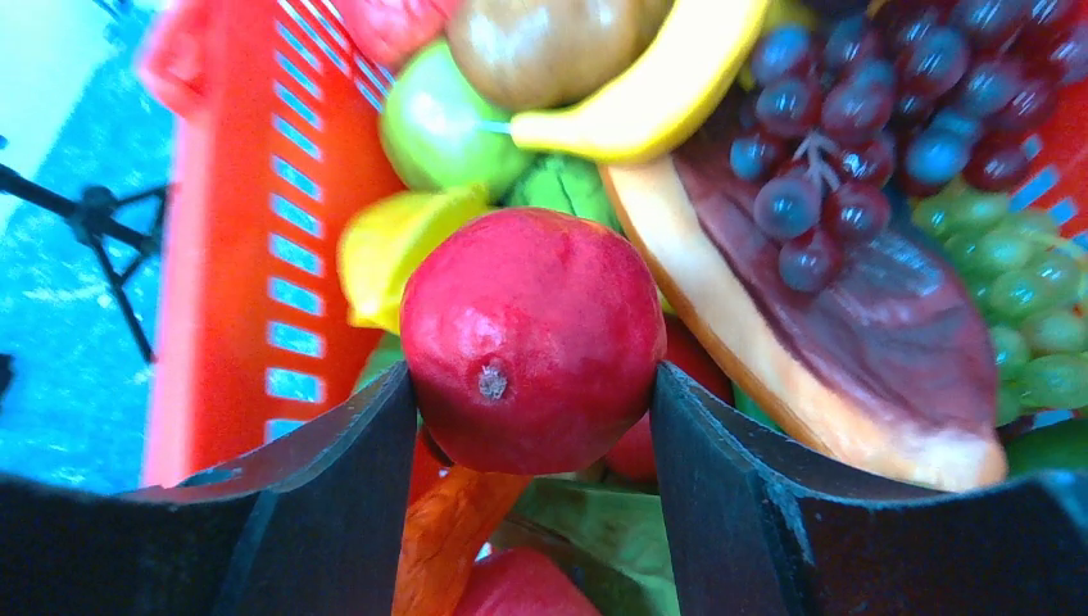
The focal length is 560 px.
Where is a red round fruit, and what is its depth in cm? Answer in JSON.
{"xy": [534, 324], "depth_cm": 12.1}
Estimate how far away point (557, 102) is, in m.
0.217
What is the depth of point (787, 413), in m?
0.187
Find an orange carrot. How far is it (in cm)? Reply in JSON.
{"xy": [454, 516], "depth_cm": 16.7}
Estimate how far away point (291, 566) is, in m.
0.072
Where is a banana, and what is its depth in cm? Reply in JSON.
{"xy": [651, 105], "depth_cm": 19.9}
